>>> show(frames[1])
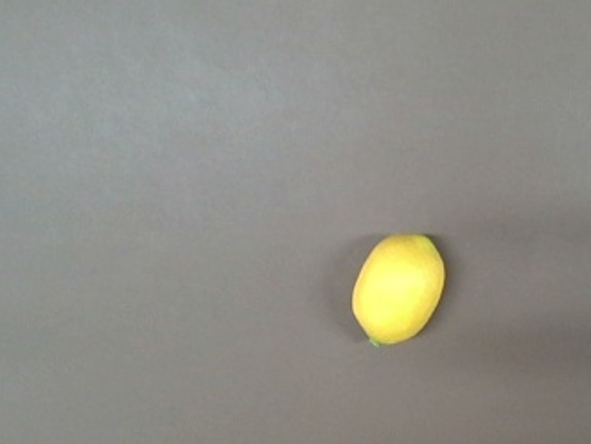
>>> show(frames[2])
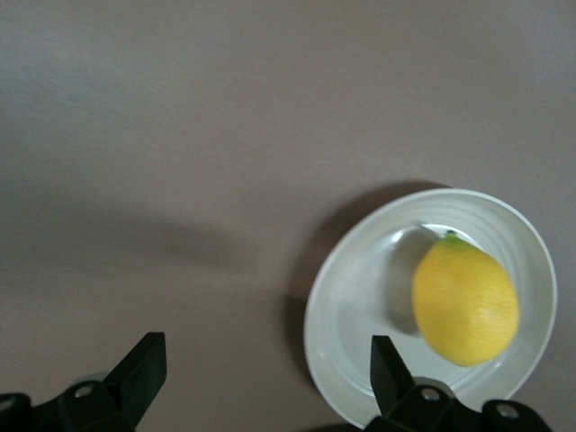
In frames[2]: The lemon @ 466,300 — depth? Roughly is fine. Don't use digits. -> twenty centimetres
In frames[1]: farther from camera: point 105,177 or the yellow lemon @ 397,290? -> point 105,177
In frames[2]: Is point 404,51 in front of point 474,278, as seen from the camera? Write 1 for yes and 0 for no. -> 0
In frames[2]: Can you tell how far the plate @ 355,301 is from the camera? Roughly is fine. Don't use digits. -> twenty-six centimetres
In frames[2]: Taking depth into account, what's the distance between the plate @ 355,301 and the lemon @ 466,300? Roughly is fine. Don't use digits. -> eight centimetres
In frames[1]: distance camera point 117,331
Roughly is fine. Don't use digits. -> fifty-eight centimetres
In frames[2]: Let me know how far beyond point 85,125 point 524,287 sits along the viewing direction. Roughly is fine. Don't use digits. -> five centimetres
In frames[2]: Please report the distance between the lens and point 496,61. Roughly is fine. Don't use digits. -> twenty-five centimetres
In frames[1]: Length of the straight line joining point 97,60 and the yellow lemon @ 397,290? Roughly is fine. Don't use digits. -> twenty-nine centimetres
